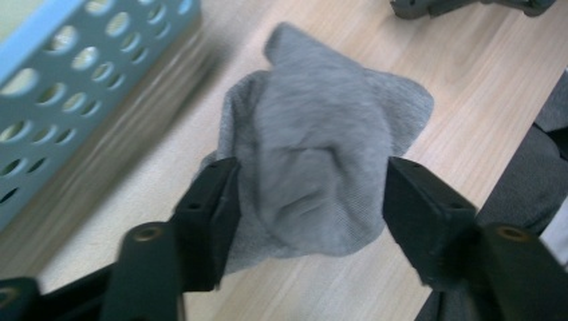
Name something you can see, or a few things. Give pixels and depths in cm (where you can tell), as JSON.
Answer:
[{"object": "light blue perforated basket", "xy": [74, 74], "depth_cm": 9.1}, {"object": "crumpled grey cloth", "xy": [322, 141]}, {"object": "wooden counter", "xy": [469, 86], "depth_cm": 19.1}]

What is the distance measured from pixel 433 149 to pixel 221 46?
14.2cm

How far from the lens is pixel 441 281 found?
0.240ft

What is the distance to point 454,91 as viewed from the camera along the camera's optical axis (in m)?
0.188

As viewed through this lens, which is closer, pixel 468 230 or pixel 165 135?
pixel 468 230

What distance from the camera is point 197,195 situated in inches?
3.00

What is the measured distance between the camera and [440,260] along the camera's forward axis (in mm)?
72

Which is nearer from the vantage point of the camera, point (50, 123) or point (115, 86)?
point (50, 123)

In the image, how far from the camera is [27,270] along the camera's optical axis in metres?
0.133

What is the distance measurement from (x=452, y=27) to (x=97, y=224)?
9.29 inches

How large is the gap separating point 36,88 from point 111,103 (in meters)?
0.055

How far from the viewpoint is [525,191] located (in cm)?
29.5

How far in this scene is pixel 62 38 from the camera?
0.248 feet

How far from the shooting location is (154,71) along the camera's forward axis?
5.70 inches

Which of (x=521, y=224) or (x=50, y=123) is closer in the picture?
(x=50, y=123)

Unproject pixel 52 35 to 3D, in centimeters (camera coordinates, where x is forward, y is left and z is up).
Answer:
(6.4, 5.1, 2.8)

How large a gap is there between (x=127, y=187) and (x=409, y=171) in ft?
0.420

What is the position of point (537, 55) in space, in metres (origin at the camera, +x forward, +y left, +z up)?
(0.203, -0.179, 0.074)
